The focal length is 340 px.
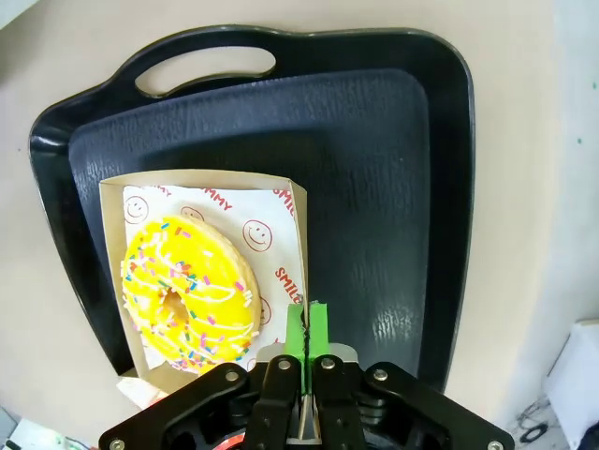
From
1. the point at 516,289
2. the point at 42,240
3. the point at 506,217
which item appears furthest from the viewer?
the point at 42,240

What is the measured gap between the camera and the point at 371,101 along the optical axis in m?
0.180

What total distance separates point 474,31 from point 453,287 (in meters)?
0.159

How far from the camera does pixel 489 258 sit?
0.217 metres

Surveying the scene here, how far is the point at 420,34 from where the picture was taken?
0.460 feet

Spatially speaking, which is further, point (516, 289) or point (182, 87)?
point (516, 289)

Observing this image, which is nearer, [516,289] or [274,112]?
[274,112]

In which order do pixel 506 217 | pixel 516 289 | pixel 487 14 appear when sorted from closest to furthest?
1. pixel 487 14
2. pixel 506 217
3. pixel 516 289

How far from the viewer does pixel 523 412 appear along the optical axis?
1528mm

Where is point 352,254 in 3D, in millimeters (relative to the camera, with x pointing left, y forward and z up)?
(-34, 220, -14)

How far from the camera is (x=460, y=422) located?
71 millimetres

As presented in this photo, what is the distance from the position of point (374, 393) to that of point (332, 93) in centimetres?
15.4

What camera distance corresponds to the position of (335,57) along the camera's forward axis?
0.163 metres

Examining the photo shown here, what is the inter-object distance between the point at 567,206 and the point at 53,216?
1.498 metres

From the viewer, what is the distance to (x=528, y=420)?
1.565 metres

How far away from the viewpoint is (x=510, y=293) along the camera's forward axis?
22.7 cm

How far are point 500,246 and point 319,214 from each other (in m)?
0.131

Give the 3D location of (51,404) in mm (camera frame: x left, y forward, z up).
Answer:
(406, 393, -280)

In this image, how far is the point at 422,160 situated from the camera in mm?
191

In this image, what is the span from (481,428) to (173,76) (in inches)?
8.60

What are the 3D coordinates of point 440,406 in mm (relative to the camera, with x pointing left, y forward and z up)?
(-39, 80, -48)

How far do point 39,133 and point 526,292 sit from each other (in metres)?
0.383
